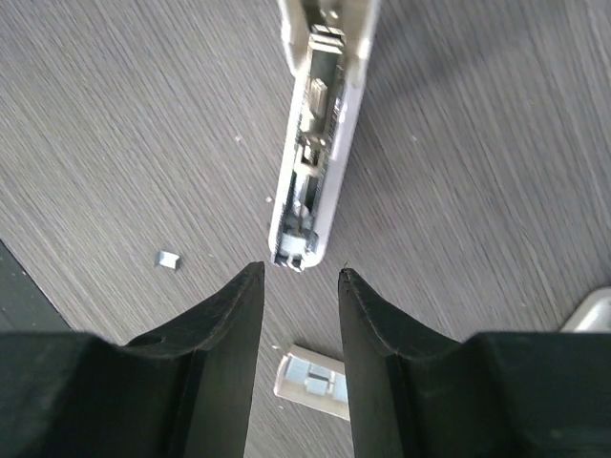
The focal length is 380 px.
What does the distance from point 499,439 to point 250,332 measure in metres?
0.089

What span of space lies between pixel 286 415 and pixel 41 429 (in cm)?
24.6

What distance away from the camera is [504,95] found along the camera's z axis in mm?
161

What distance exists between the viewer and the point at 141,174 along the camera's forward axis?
0.203m

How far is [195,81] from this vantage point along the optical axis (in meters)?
0.180

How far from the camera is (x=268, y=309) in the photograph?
0.727ft

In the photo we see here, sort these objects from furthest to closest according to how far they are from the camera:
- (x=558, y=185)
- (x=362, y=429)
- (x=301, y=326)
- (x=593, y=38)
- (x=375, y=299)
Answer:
(x=301, y=326) → (x=558, y=185) → (x=593, y=38) → (x=375, y=299) → (x=362, y=429)

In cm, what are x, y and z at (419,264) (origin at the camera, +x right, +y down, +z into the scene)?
(5.9, 1.9, 19.6)

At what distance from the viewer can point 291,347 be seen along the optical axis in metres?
0.226

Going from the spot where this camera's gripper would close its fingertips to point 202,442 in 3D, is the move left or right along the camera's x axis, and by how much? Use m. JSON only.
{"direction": "left", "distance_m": 0.017}

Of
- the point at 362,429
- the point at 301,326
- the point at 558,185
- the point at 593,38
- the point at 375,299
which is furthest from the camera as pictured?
the point at 301,326

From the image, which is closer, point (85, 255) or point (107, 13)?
point (107, 13)

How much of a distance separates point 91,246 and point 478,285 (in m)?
0.224

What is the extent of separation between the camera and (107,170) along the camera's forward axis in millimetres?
205

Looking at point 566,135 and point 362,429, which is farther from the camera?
point 566,135

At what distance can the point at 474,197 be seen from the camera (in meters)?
0.179

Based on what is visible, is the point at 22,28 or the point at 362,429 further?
the point at 22,28

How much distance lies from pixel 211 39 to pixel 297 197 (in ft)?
0.275

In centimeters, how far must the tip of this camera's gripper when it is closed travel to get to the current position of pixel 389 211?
6.4

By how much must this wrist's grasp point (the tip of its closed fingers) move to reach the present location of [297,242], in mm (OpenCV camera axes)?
(-2, -11, 33)

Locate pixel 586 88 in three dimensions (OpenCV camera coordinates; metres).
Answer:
(0.117, -0.059, 0.155)

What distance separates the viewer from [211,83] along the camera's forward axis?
0.179 metres

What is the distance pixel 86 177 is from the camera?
0.686 feet

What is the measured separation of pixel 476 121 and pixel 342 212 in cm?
7.5

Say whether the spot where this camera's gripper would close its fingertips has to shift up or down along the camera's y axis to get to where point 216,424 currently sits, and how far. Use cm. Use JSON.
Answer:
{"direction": "down", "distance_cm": 2.0}

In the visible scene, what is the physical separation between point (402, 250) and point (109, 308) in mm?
189

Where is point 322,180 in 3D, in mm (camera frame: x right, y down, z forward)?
(7, -21, 166)
